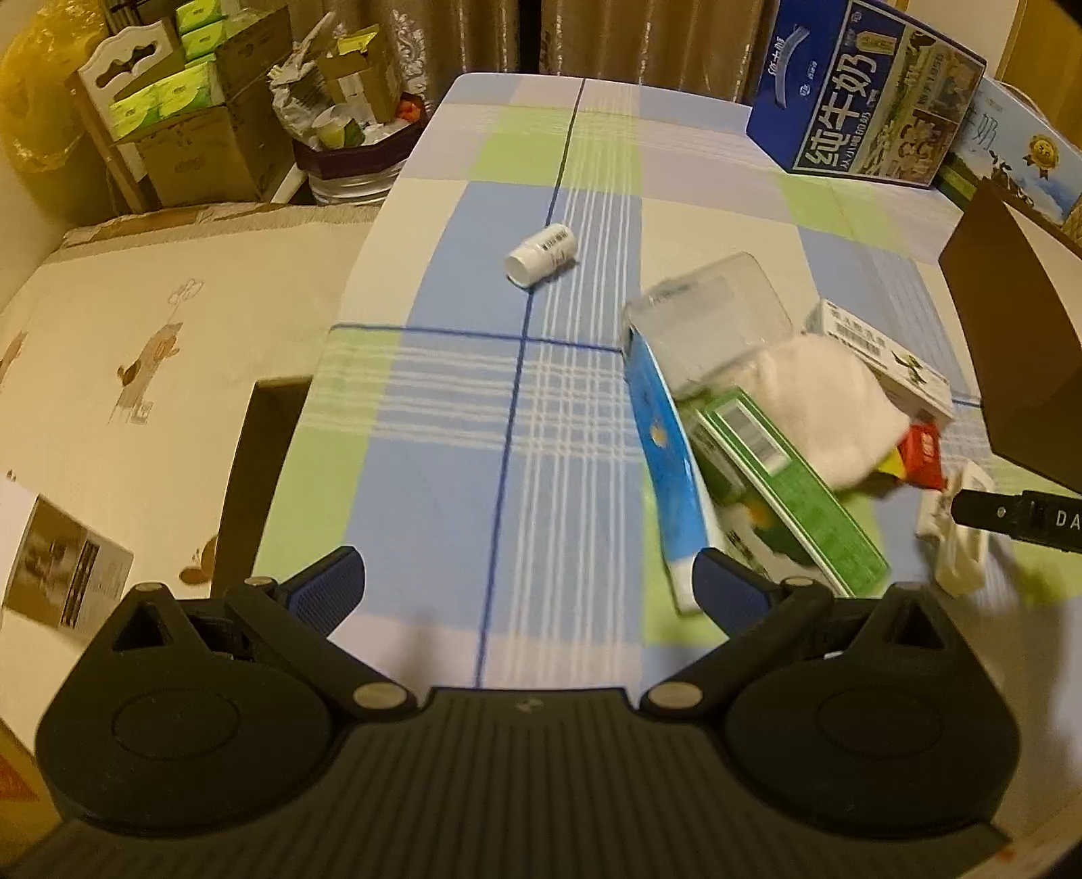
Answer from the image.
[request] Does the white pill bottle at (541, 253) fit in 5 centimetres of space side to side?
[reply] Yes.
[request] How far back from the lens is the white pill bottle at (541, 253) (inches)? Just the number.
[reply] 12.3
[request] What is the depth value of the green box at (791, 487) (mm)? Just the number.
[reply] 196
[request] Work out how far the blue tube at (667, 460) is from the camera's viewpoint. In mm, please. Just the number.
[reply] 237
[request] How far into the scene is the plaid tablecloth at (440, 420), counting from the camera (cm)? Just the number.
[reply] 27.6
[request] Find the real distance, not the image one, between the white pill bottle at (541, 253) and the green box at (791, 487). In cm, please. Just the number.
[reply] 21.0
